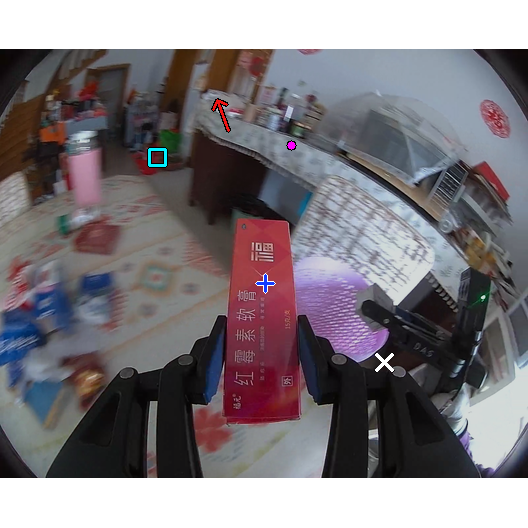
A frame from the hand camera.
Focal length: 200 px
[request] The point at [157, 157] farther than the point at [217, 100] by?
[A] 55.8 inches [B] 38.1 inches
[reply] [B] 38.1 inches
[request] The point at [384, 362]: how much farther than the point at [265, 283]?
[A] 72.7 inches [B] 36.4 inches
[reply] [B] 36.4 inches
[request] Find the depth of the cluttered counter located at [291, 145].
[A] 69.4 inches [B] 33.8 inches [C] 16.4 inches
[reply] [B] 33.8 inches
